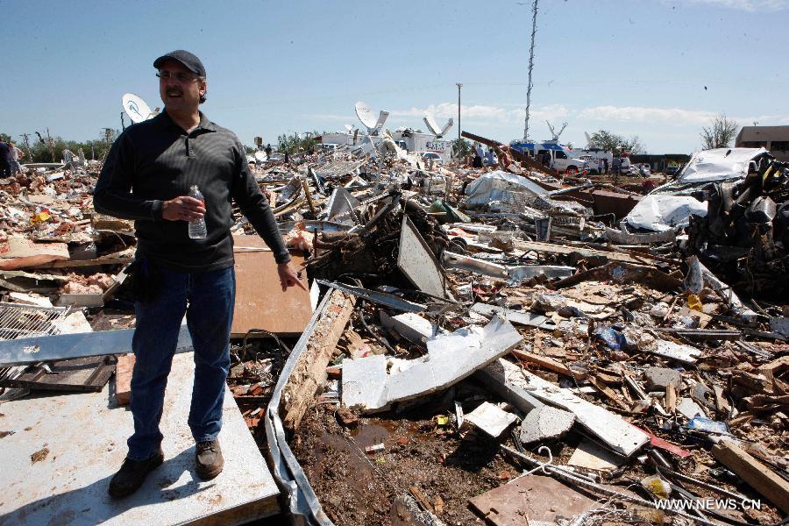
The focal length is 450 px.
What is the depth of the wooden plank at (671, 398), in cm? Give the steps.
Edges: (671, 383), (671, 413)
Physical span ≈ 23.7 cm
Span in pixels = 413 - 383 = 30 px
Depth = focal length · physical span / span in pixels = 450 · 23.7 / 30 = 355.5 cm
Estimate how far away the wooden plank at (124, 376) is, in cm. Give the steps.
Edges: (126, 353), (120, 405)
Physical span ≈ 33.0 cm
Span in pixels = √((126 - 120)² + (405 - 353)²) = 52 px
Depth = focal length · physical span / span in pixels = 450 · 33.0 / 52 = 285.6 cm
